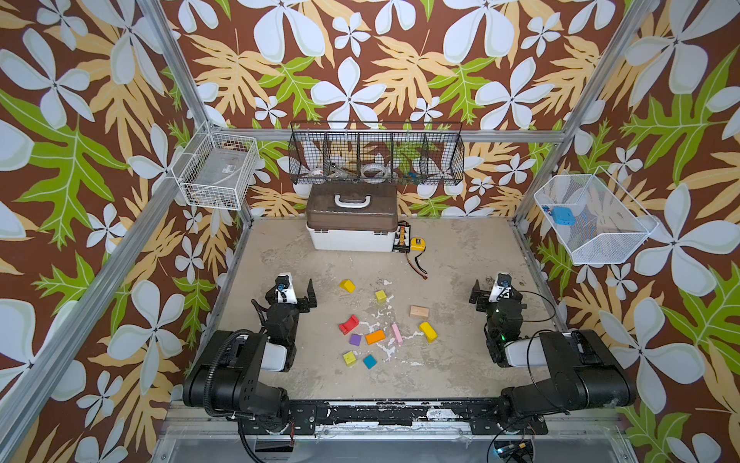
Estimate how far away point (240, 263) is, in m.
1.092
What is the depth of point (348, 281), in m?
1.008
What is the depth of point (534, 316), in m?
0.945
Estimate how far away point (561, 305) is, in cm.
100.5
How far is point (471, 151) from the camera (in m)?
1.021
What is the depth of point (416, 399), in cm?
81.1
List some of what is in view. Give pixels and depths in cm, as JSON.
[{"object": "pink rectangular wood block", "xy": [398, 338], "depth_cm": 87.6}, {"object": "orange rectangular wood block", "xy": [376, 336], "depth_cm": 89.8}, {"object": "teal cube wood block", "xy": [369, 361], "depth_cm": 85.5}, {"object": "blue small device", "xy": [565, 215], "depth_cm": 87.5}, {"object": "purple cube wood block", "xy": [355, 339], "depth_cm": 89.8}, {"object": "red black power cable", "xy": [422, 270], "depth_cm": 105.6}]
